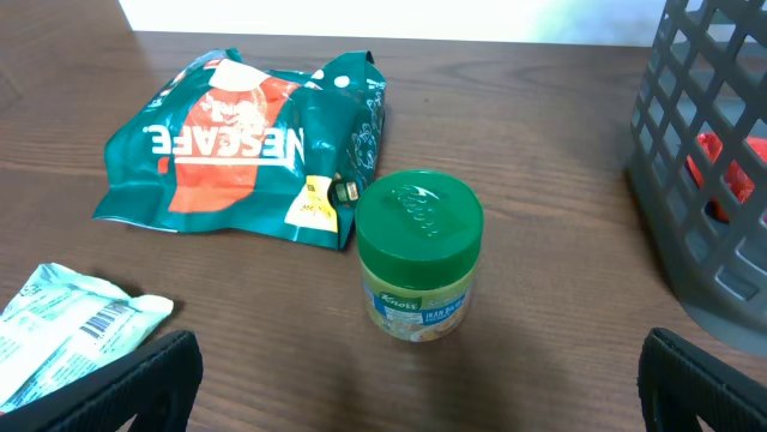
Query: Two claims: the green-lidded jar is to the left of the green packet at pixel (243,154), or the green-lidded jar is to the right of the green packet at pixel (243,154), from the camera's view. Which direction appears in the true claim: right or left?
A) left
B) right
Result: B
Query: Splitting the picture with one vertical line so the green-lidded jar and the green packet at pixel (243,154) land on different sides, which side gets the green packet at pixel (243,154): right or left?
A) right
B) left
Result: B
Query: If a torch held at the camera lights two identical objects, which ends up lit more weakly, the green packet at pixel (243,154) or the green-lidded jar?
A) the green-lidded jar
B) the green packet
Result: B
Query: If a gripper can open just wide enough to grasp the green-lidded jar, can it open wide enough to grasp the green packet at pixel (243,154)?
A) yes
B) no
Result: B
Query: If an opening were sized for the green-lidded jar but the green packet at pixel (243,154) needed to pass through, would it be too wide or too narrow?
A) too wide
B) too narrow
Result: B
